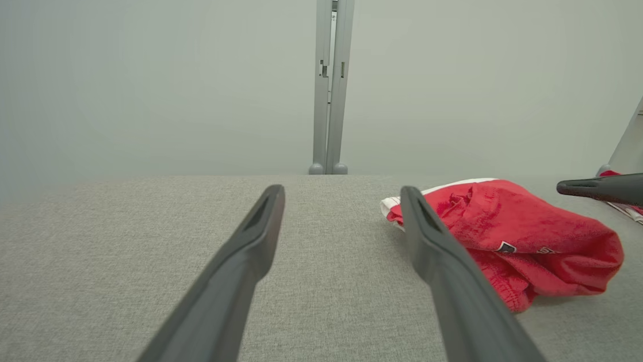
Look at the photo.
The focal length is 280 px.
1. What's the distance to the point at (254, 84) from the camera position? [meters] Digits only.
0.653
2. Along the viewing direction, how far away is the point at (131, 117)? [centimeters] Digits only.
65.8
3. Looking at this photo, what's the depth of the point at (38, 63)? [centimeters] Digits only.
58.0
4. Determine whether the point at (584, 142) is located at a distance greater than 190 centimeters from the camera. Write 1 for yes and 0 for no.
0
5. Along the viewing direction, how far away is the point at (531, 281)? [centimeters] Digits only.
20.7
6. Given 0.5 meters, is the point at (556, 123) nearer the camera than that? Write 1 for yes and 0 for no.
0
